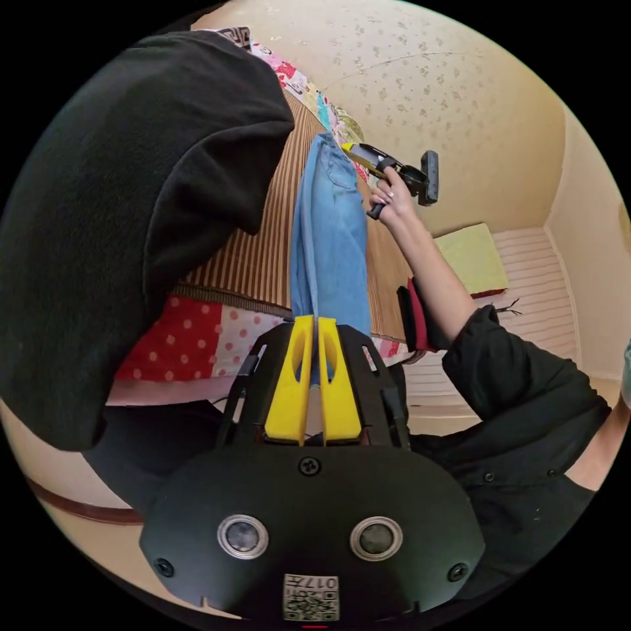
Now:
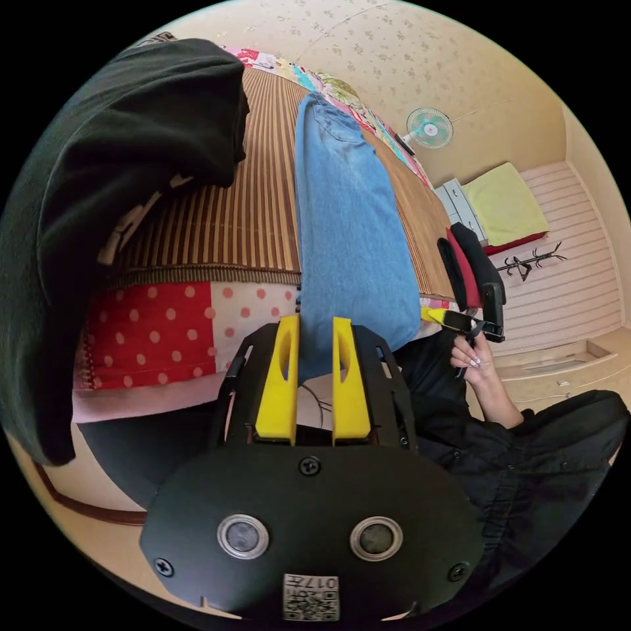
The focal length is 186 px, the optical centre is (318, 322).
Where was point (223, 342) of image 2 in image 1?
[223, 354]
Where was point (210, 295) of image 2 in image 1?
[221, 315]
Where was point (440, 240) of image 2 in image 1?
[400, 288]
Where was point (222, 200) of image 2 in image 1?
[239, 236]
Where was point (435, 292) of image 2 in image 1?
[387, 333]
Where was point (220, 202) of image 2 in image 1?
[238, 237]
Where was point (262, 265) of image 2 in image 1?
[261, 298]
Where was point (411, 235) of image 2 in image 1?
[375, 283]
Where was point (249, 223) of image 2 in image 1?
[256, 260]
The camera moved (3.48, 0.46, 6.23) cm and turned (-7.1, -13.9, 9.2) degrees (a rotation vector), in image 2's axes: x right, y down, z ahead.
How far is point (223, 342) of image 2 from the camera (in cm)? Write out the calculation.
Same point in image 1: (223, 354)
Lens distortion: too large to triangulate
Estimated depth ≈ 16.4 cm
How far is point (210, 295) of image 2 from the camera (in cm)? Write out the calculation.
Same point in image 1: (221, 315)
Lens distortion: too large to triangulate
Estimated depth ≈ 15.1 cm
